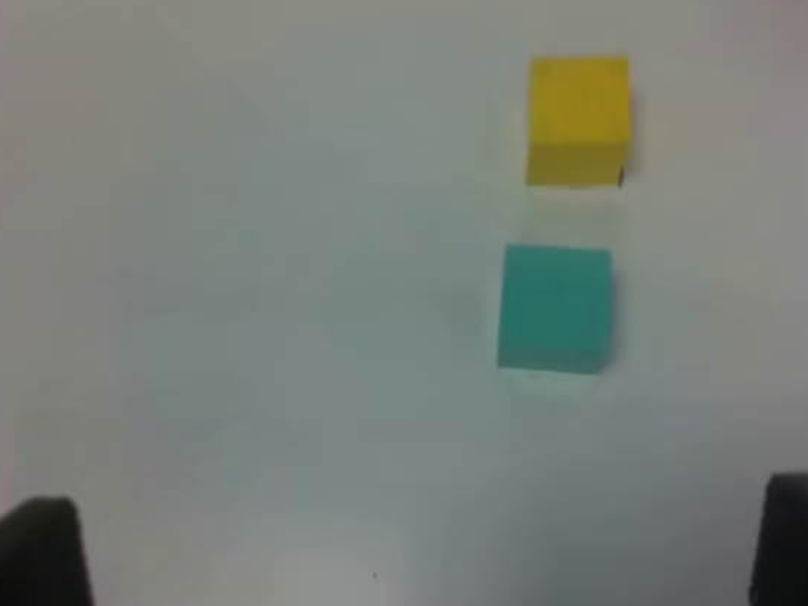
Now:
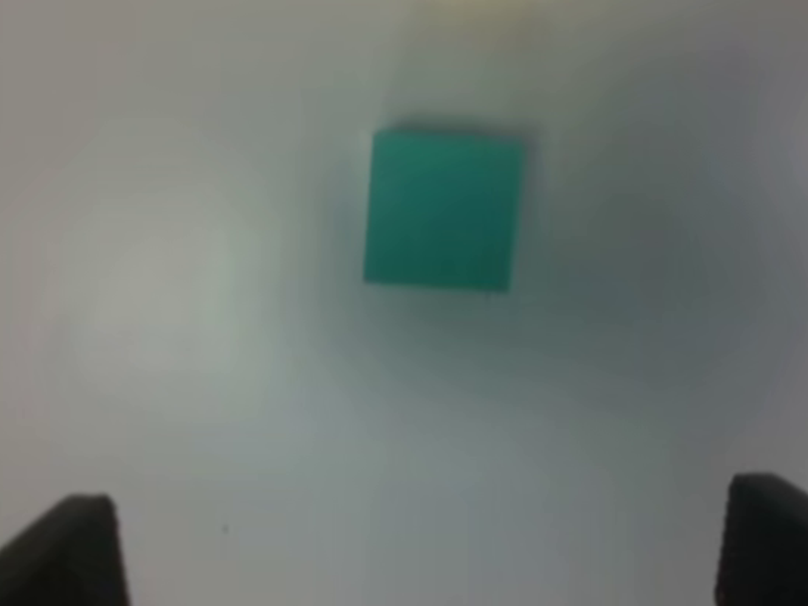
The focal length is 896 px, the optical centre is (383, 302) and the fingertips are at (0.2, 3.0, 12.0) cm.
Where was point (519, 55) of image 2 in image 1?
[605, 225]
